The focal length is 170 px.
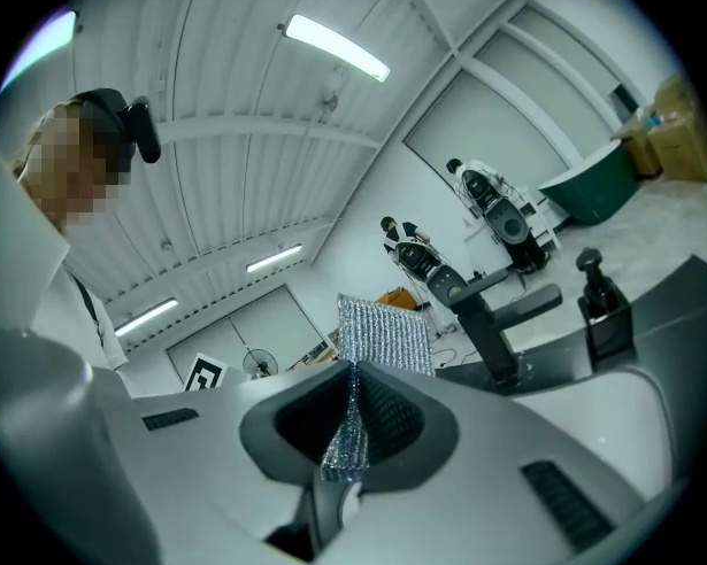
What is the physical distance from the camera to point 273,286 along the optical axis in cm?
443.7

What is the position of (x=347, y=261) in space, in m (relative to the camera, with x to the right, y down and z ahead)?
(-0.140, -0.520, 4.202)

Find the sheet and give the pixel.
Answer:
(381, 333)

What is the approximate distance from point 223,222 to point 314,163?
1486 millimetres

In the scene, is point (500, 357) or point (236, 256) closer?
point (500, 357)

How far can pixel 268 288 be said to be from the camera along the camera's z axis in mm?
4363

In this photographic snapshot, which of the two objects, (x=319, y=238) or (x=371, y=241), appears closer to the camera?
(x=371, y=241)

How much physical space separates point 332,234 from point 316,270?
4.733ft

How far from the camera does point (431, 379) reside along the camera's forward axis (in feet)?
0.264

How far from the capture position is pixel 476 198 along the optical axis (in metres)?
1.407

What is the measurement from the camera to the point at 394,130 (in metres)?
2.216

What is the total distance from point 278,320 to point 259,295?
0.833m

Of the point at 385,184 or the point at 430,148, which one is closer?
the point at 430,148

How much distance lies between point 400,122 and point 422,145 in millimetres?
526

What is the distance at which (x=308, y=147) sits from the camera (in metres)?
1.815

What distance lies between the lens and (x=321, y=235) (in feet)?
13.947

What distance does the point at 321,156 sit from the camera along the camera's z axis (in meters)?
2.092

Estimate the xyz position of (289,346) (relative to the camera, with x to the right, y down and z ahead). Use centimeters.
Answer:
(-163.0, 162.7, 412.9)
